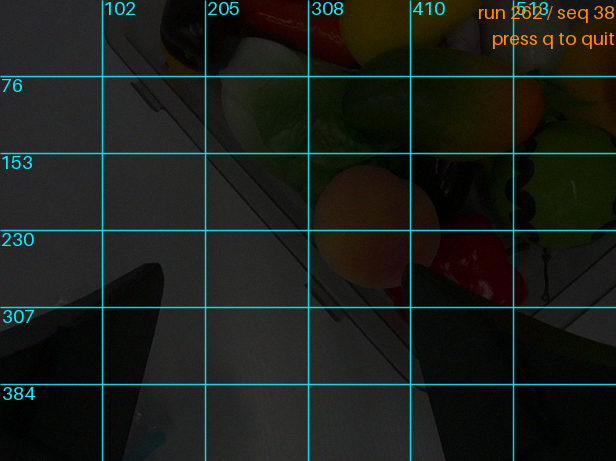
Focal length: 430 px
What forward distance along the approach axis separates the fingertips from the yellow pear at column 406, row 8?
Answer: 8.0 inches
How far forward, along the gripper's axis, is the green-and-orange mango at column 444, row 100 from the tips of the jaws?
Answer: 5.1 inches
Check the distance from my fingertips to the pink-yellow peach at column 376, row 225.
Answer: 4.4 inches
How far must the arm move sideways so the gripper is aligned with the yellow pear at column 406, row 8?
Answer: right: 3.2 inches
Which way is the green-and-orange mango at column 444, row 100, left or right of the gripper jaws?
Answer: right
